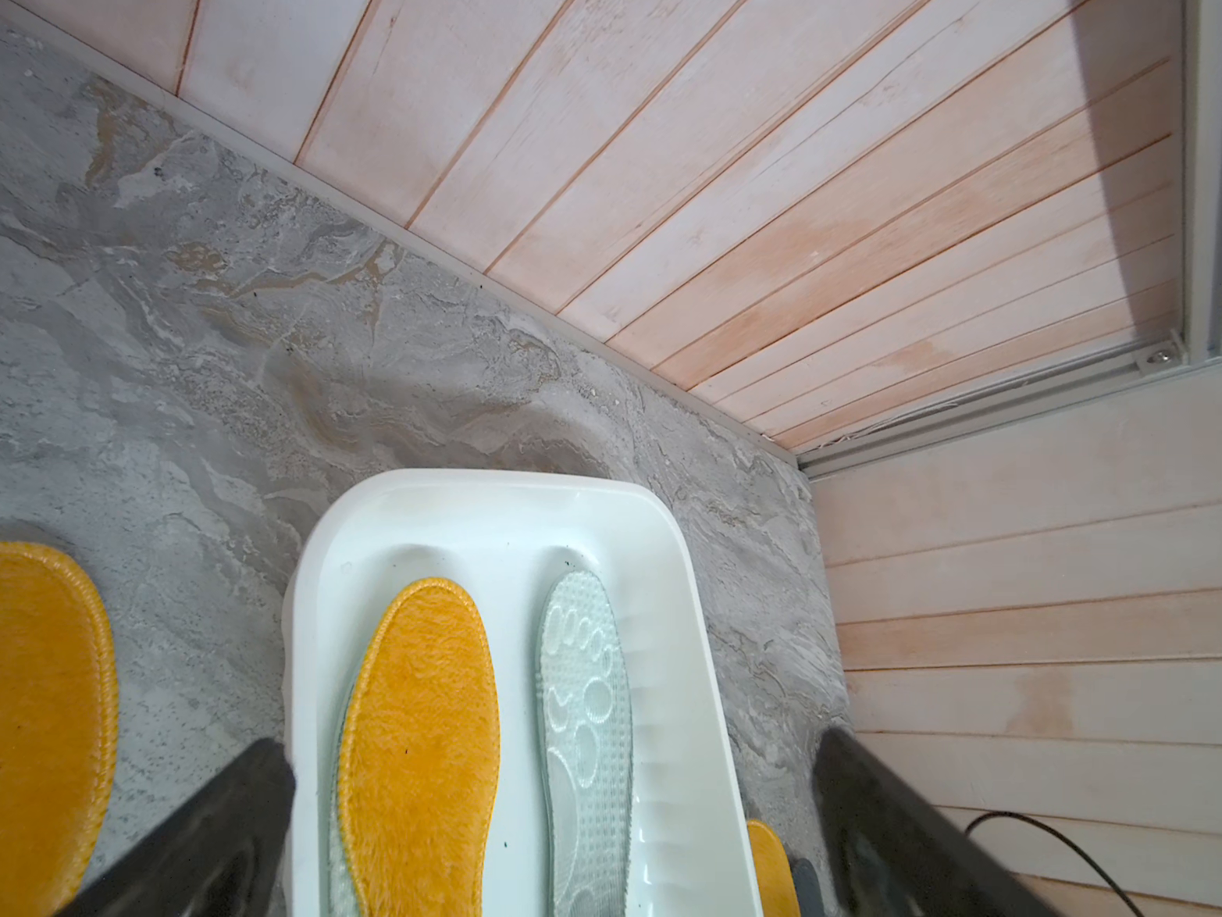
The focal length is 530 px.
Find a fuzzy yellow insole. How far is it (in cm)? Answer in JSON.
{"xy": [418, 755], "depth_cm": 23.7}
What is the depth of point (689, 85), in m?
0.302
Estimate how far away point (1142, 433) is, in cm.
51.4
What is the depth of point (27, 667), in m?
0.180
